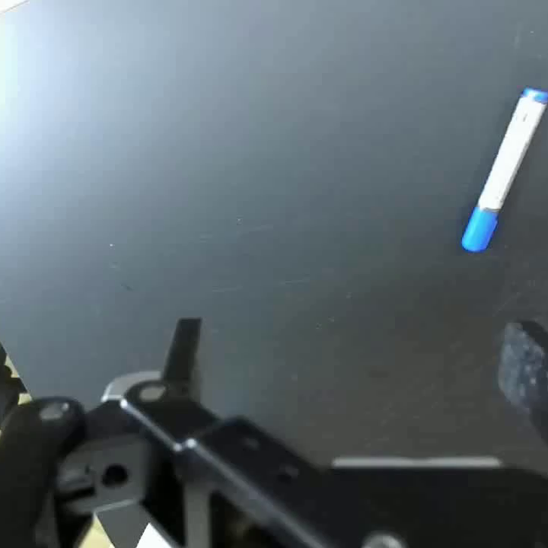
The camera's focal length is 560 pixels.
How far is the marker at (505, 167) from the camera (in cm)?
42.3
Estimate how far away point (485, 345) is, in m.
0.520
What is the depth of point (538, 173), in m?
0.440
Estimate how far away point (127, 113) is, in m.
0.499
